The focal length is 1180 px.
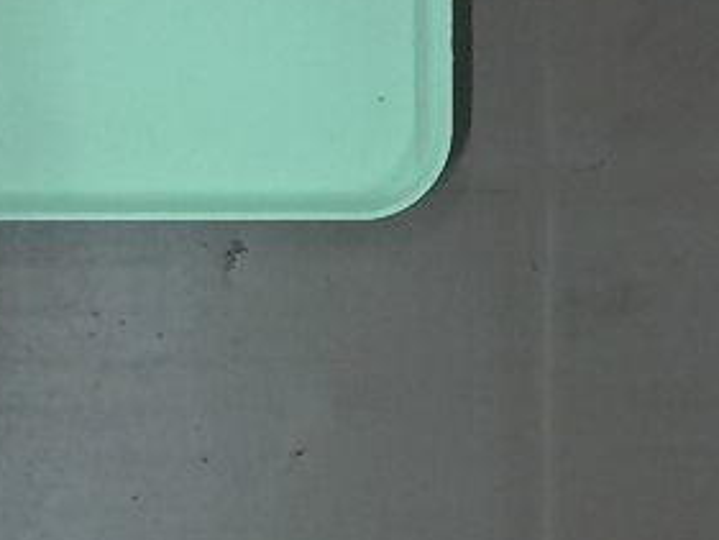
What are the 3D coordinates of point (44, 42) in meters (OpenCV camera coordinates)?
(-0.116, -0.085, 0.454)

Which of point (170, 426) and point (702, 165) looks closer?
point (702, 165)

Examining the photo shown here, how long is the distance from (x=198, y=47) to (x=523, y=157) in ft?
0.42

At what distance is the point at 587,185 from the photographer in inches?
17.51

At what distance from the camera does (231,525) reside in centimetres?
48.1

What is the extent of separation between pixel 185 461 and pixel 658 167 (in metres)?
0.22

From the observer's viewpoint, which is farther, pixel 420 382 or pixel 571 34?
pixel 420 382

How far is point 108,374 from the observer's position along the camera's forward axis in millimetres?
475

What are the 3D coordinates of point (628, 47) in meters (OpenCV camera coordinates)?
(0.101, -0.084, 0.434)

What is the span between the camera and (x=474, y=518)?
471 millimetres

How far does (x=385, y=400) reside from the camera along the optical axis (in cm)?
46.7

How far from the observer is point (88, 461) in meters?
0.48

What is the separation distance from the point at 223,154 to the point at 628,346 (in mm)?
172

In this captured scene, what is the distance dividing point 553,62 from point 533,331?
104mm

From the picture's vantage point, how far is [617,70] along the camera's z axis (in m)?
0.44

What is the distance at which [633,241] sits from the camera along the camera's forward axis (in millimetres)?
447

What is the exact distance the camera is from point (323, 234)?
18.01 inches

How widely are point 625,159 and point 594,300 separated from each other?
0.06 m

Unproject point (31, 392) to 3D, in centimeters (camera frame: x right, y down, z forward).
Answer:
(-12.5, 4.7, 47.9)

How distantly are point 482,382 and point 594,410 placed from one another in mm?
46
